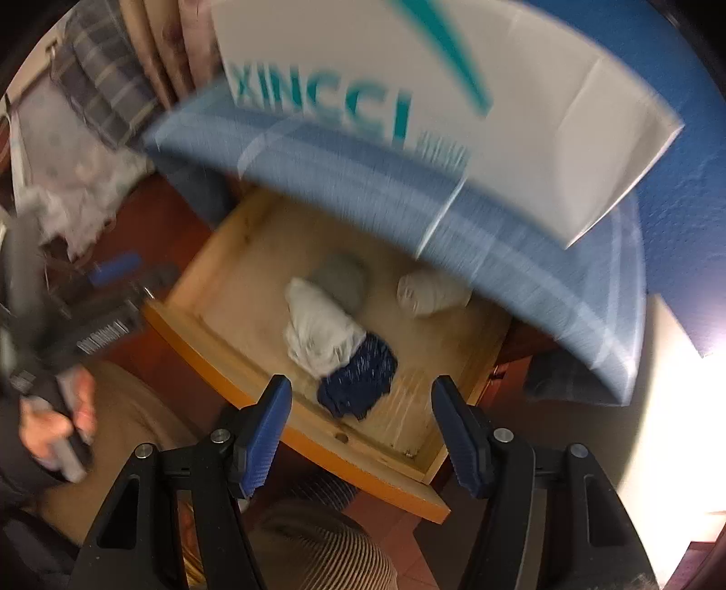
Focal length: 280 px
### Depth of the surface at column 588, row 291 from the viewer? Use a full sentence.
The surface at column 588, row 291 lies at roughly 4.9 inches from the camera.

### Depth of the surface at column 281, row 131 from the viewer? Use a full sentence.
The surface at column 281, row 131 lies at roughly 6.2 inches from the camera.

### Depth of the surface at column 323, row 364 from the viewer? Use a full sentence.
The surface at column 323, row 364 lies at roughly 11.3 inches from the camera.

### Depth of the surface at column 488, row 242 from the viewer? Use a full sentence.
The surface at column 488, row 242 lies at roughly 5.2 inches from the camera.

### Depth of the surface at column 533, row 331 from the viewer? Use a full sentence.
The surface at column 533, row 331 lies at roughly 9.4 inches from the camera.

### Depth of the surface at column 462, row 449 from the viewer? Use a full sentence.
The surface at column 462, row 449 lies at roughly 2.9 inches from the camera.

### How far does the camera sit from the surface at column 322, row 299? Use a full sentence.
As far as I can tell, the surface at column 322, row 299 is 11.7 inches from the camera.

